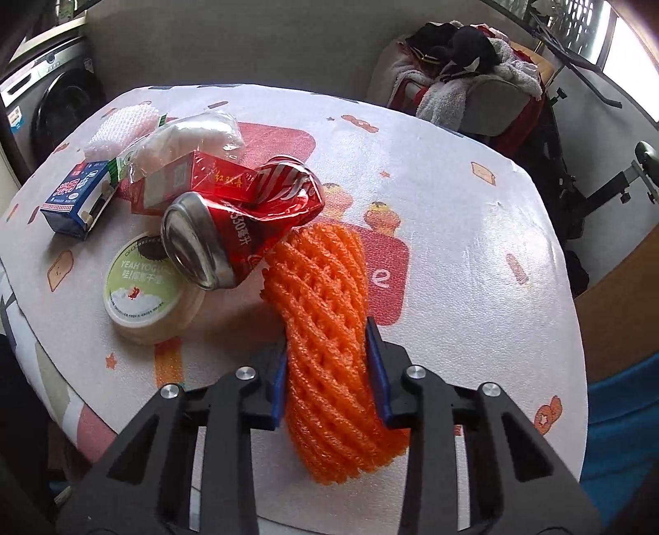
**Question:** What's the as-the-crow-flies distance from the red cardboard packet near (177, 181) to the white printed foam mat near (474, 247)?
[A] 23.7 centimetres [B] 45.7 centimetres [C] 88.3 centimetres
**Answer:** A

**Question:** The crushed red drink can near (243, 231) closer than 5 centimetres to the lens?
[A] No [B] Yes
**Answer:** A

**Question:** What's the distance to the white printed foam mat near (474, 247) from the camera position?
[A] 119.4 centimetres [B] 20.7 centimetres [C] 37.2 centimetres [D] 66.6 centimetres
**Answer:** B

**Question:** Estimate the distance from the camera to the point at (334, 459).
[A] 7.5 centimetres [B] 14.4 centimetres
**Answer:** A

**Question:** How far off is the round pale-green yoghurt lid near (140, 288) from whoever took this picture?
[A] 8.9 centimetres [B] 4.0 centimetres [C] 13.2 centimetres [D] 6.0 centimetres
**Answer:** C

